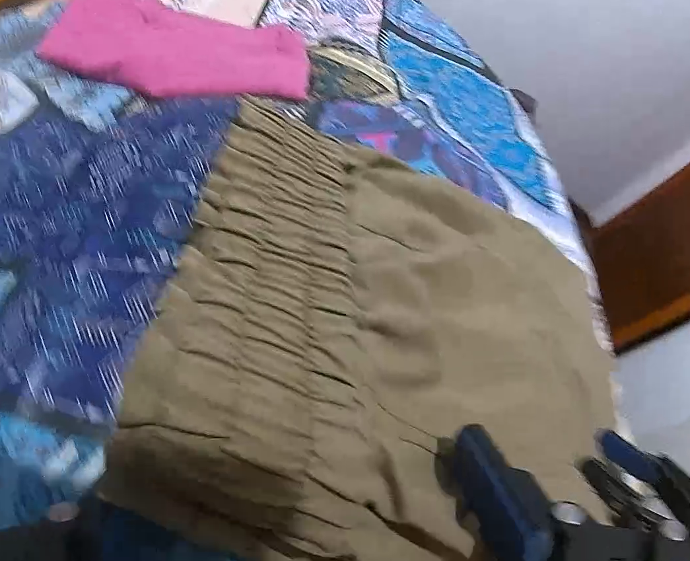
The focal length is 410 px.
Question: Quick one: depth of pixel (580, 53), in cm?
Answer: ~131.3 cm

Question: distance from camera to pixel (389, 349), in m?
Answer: ~0.132 m

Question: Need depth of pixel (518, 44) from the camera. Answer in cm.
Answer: ~134.1 cm

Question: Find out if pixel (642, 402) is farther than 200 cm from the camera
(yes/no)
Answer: No

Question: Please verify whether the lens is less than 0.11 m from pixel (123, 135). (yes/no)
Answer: No

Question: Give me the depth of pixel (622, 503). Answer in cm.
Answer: ~17.1 cm

